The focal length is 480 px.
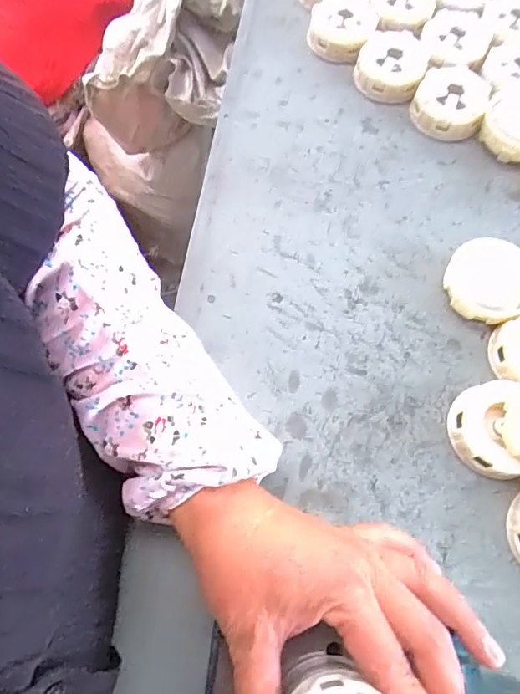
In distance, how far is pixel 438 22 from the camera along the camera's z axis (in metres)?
0.452

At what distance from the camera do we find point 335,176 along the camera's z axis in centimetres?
40.7

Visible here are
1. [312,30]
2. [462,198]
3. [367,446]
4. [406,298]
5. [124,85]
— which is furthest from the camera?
[124,85]

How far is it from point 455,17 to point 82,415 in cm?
48.7

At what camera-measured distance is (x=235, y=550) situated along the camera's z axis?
0.234 meters

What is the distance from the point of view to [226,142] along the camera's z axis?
414 mm

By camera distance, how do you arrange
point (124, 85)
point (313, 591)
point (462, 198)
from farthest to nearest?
1. point (124, 85)
2. point (462, 198)
3. point (313, 591)

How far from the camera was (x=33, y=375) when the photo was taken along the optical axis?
207 millimetres

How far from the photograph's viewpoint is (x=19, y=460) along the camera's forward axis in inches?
7.29

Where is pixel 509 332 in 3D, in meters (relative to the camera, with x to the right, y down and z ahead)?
(0.180, -0.011, 0.347)

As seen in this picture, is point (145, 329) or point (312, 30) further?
point (312, 30)

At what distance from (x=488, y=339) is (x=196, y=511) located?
249 mm

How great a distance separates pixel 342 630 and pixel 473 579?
0.409 feet

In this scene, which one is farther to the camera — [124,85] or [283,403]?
[124,85]

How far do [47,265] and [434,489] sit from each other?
0.278m

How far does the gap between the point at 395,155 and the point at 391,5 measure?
0.170 m

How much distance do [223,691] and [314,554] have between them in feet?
0.296

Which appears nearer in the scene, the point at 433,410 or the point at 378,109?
the point at 433,410

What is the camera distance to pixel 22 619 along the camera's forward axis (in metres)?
0.181

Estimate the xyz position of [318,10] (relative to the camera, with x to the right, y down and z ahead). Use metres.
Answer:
(0.053, -0.307, 0.437)

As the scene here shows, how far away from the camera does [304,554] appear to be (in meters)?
0.235

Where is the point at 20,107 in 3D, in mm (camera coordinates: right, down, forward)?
(-116, -116, 232)

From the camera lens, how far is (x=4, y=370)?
19.0cm
